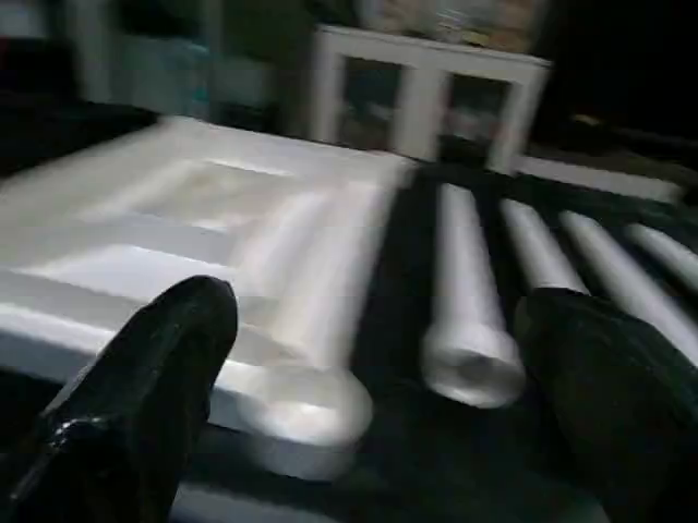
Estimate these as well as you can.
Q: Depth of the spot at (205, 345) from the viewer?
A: 8 cm from the camera.
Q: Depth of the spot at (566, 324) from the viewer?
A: 8 cm from the camera.
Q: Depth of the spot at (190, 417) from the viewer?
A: 7 cm from the camera.
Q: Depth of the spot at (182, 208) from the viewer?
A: 39 cm from the camera.
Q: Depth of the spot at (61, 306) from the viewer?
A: 24 cm from the camera.
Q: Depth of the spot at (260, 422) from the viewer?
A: 21 cm from the camera.
